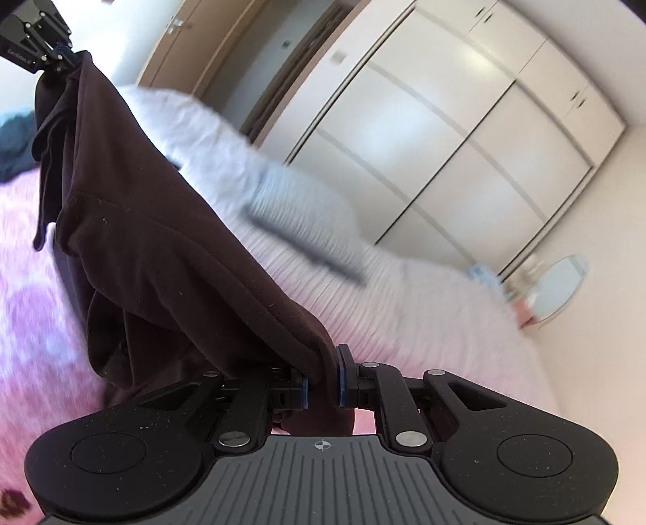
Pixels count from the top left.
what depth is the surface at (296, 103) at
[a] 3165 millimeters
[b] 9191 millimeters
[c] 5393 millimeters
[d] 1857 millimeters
d
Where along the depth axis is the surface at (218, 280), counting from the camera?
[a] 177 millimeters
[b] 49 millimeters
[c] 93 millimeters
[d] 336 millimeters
c
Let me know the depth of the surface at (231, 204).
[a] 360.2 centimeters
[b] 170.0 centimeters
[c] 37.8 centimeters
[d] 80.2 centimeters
d
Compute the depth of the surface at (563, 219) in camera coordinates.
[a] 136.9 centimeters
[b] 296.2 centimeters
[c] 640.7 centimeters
a
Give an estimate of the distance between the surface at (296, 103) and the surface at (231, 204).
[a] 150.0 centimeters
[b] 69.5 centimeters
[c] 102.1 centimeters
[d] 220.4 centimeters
a
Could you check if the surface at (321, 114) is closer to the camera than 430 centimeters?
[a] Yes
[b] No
a
